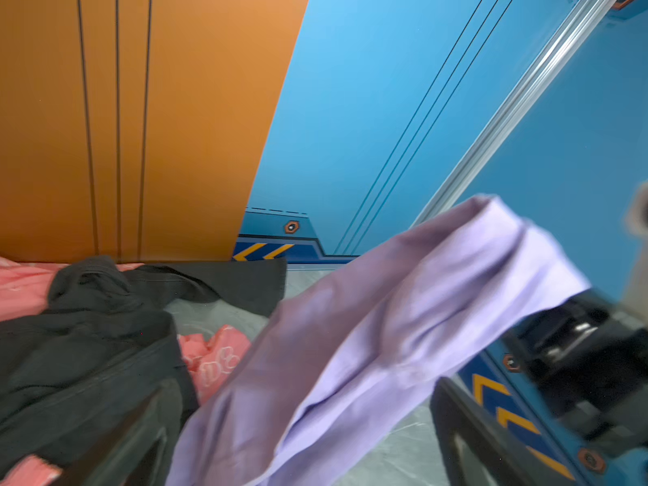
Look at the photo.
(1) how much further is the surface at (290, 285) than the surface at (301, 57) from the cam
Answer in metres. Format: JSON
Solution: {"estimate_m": 0.257}
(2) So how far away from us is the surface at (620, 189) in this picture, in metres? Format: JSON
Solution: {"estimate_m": 0.554}
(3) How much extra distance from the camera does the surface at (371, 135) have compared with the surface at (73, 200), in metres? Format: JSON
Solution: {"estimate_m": 0.174}
